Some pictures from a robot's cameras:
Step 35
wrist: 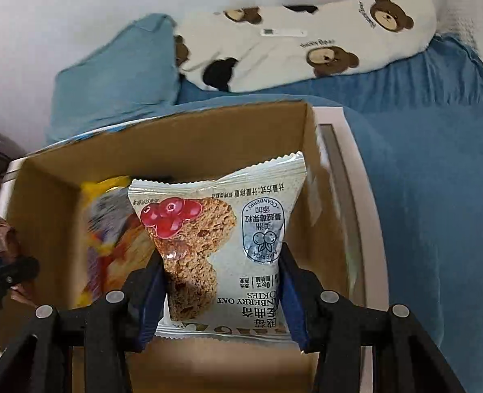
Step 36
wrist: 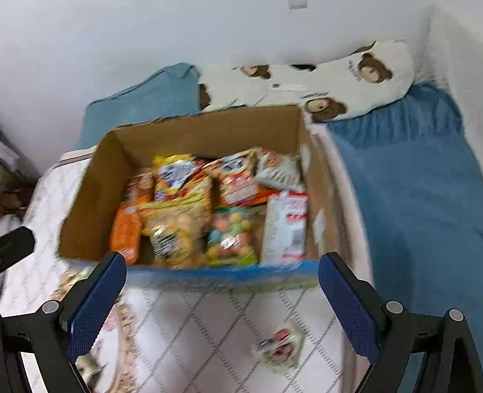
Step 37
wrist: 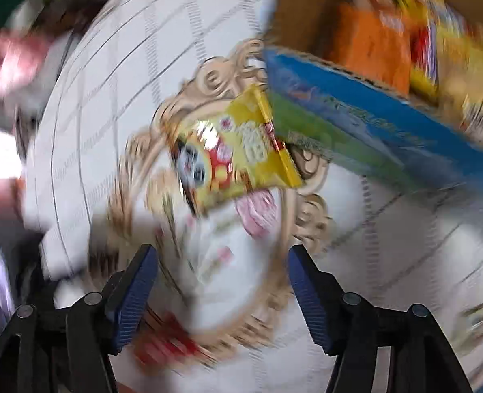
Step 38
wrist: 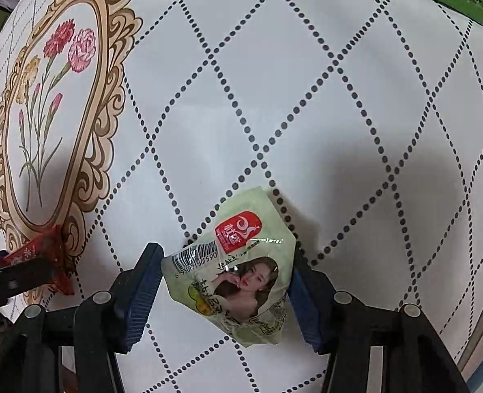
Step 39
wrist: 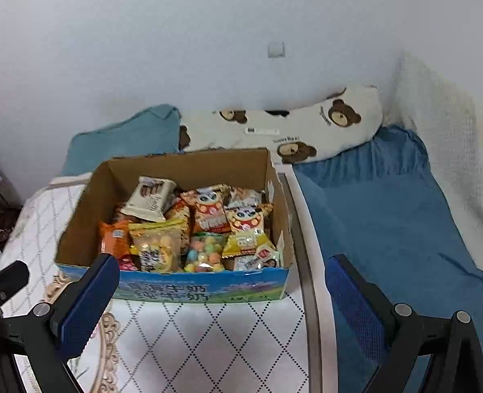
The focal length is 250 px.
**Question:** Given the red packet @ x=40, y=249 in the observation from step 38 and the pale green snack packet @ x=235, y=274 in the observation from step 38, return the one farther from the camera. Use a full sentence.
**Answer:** Depth comparison of the red packet @ x=40, y=249 in the observation from step 38 and the pale green snack packet @ x=235, y=274 in the observation from step 38: the farther is the red packet.

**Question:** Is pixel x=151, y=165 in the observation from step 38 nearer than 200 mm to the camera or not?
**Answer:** yep

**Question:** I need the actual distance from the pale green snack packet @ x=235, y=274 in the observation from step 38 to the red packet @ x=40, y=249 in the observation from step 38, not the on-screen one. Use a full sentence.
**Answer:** The distance from the pale green snack packet @ x=235, y=274 in the observation from step 38 to the red packet @ x=40, y=249 in the observation from step 38 is 163 mm.

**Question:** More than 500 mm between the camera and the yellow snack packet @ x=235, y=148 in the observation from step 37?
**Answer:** nope

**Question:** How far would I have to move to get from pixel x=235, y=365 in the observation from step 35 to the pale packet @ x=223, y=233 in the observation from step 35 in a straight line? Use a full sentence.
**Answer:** The vector from pixel x=235, y=365 in the observation from step 35 to the pale packet @ x=223, y=233 in the observation from step 35 has a length of 194 mm.

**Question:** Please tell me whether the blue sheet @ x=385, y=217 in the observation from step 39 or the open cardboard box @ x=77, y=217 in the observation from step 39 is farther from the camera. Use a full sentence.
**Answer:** Between the blue sheet @ x=385, y=217 in the observation from step 39 and the open cardboard box @ x=77, y=217 in the observation from step 39, the object deeper in the scene is the blue sheet.

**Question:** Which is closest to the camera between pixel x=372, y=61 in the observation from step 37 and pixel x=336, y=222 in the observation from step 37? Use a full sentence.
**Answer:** Out of pixel x=372, y=61 in the observation from step 37 and pixel x=336, y=222 in the observation from step 37, closest to the camera is pixel x=372, y=61 in the observation from step 37.

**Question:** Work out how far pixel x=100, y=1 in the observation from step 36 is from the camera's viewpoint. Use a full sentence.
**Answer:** Relative to the camera, pixel x=100, y=1 in the observation from step 36 sits at a depth of 735 mm.

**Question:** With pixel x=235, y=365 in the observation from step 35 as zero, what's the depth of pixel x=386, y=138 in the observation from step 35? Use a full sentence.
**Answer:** From the camera, pixel x=386, y=138 in the observation from step 35 is more distant than pixel x=235, y=365 in the observation from step 35 by 411 mm.

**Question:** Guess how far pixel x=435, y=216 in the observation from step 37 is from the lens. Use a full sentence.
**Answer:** The distance between the lens and pixel x=435, y=216 in the observation from step 37 is 164 mm.

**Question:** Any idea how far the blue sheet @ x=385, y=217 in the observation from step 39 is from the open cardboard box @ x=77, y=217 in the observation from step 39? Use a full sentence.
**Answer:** The blue sheet @ x=385, y=217 in the observation from step 39 and the open cardboard box @ x=77, y=217 in the observation from step 39 sit about 963 mm from each other.

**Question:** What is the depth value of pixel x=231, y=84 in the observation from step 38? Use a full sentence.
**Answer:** Relative to the camera, pixel x=231, y=84 in the observation from step 38 sits at a depth of 125 mm.

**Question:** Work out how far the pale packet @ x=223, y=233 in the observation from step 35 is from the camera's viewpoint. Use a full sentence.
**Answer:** The camera is separated from the pale packet @ x=223, y=233 in the observation from step 35 by 98 mm.

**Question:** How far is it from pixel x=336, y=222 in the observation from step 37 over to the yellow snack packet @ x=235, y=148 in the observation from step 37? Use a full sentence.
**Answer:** The distance separating pixel x=336, y=222 in the observation from step 37 and the yellow snack packet @ x=235, y=148 in the observation from step 37 is roughly 103 mm.

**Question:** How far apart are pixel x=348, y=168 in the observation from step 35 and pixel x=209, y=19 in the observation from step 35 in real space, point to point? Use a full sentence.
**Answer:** Pixel x=348, y=168 in the observation from step 35 and pixel x=209, y=19 in the observation from step 35 sit about 841 mm from each other.

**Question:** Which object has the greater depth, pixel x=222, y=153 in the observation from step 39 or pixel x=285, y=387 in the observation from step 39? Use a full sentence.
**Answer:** Seen from the camera, of pixel x=222, y=153 in the observation from step 39 and pixel x=285, y=387 in the observation from step 39 the further one is pixel x=222, y=153 in the observation from step 39.

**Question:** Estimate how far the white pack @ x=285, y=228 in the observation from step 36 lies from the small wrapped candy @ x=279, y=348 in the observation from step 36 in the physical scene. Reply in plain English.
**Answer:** Straight-line distance, the small wrapped candy @ x=279, y=348 in the observation from step 36 to the white pack @ x=285, y=228 in the observation from step 36: 169 mm.

